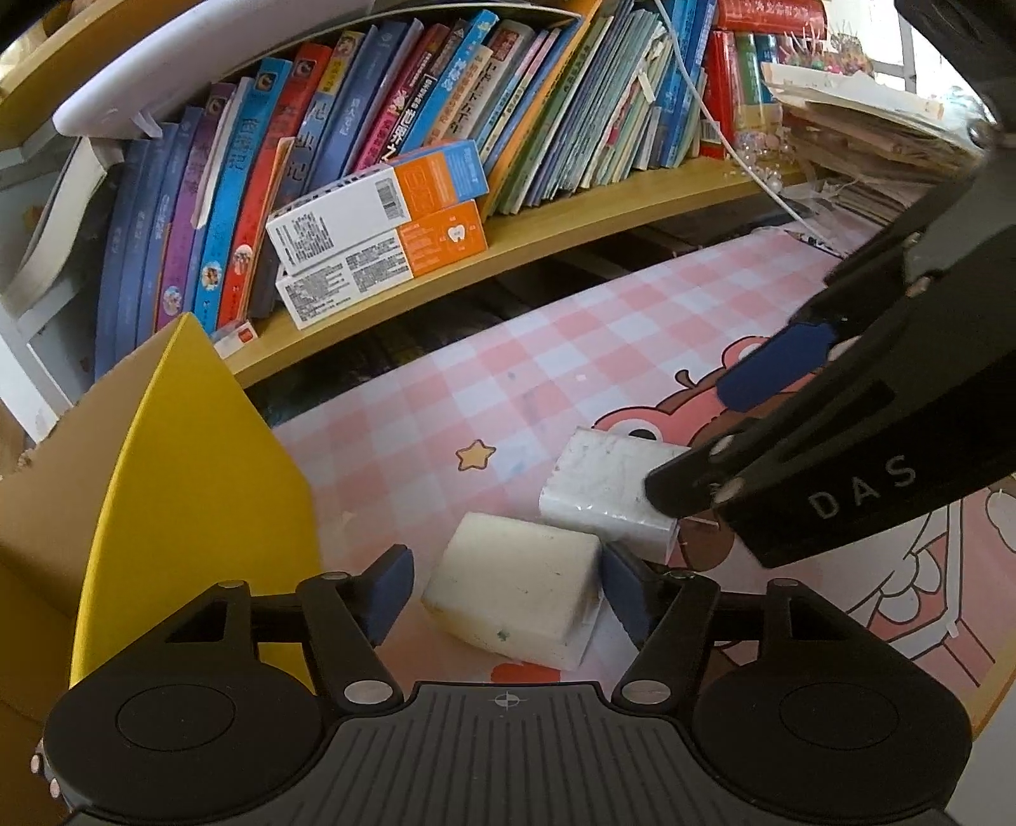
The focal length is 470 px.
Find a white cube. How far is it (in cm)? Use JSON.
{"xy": [516, 589], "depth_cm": 14.5}
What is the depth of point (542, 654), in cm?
13.8
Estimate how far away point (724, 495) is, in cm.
8.7
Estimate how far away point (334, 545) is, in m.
0.212
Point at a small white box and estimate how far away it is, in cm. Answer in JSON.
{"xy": [357, 208], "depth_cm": 26.3}
